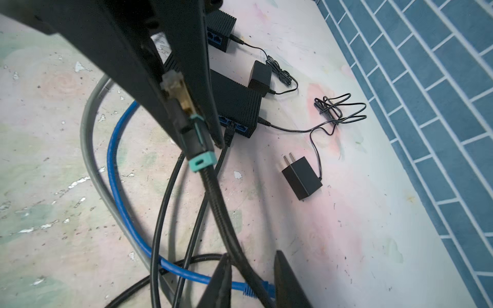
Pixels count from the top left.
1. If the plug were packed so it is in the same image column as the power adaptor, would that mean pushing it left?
No.
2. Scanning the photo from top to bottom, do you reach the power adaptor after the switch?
Yes.
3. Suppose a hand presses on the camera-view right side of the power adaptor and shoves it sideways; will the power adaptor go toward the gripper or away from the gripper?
Toward the gripper.
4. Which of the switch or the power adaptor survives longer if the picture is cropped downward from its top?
The power adaptor.
